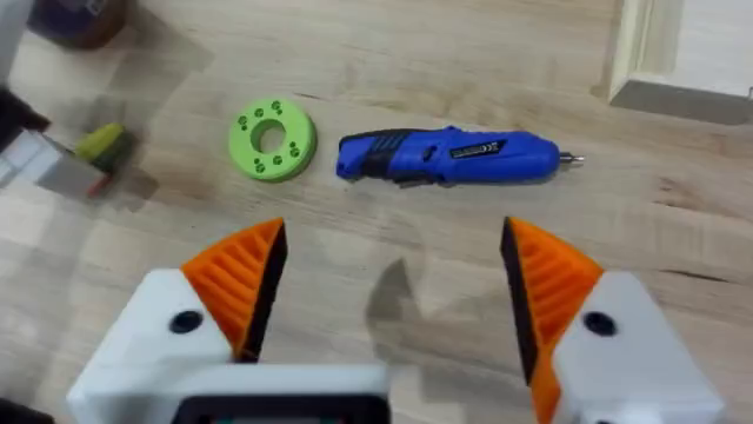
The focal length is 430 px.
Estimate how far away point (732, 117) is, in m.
0.389
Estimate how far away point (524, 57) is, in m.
0.442
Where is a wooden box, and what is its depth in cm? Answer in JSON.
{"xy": [688, 48], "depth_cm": 37.0}
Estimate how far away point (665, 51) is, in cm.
37.3
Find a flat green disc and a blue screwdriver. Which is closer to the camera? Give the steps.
Flat green disc: at (273, 140), depth ≈ 45.7 cm
Blue screwdriver: at (447, 156), depth ≈ 38.7 cm
Comparison: 38.7 < 45.7
Answer: blue screwdriver
